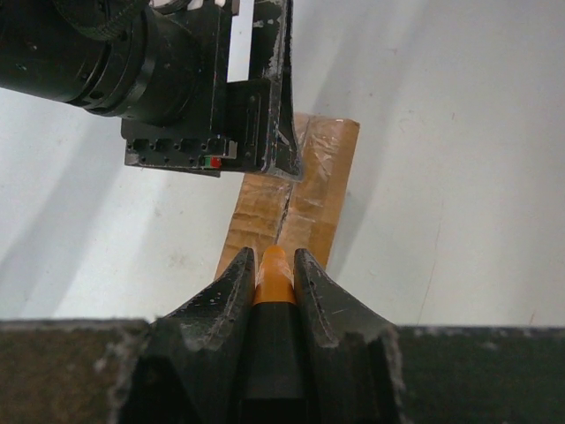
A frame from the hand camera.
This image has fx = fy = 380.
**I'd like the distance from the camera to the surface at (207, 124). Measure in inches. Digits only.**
7.9

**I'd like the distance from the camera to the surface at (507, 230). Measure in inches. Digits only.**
17.4

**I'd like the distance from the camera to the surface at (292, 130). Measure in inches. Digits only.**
10.0

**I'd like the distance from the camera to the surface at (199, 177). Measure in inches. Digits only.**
18.7

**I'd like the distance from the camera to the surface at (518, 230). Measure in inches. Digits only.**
17.3

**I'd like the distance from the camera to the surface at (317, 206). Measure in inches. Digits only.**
11.1

